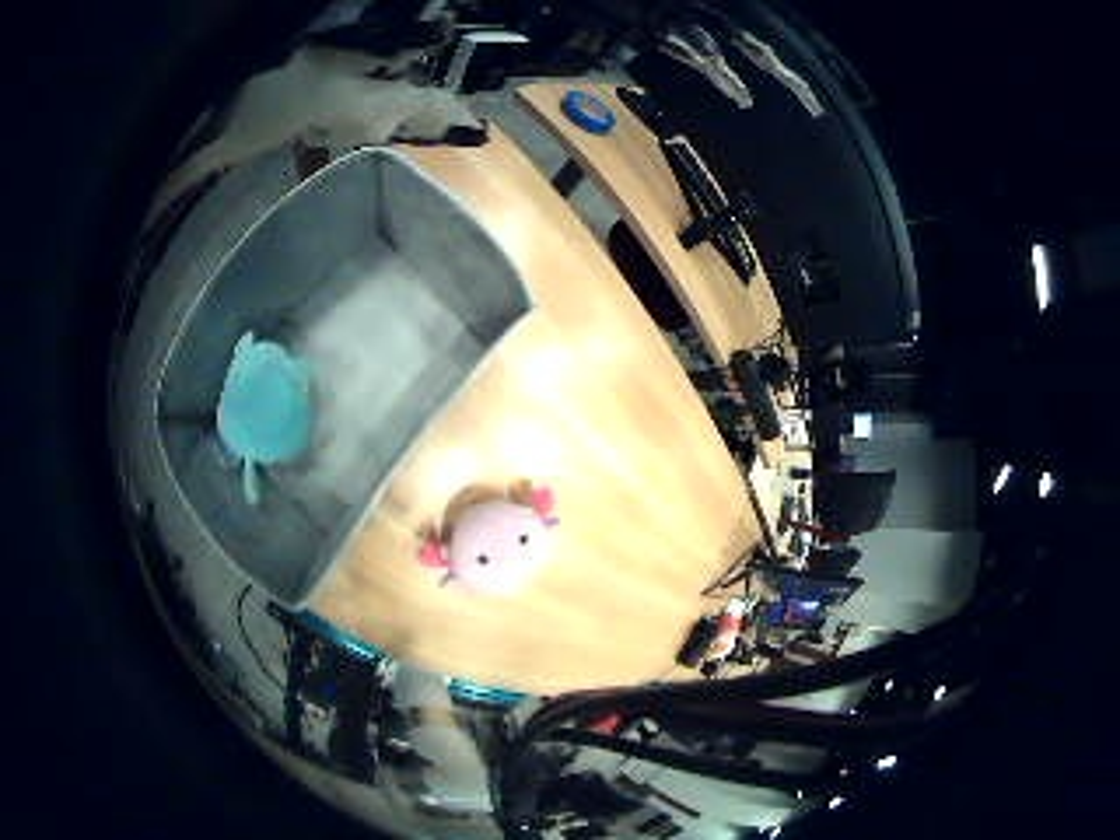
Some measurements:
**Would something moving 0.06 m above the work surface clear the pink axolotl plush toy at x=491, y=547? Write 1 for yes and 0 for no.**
0

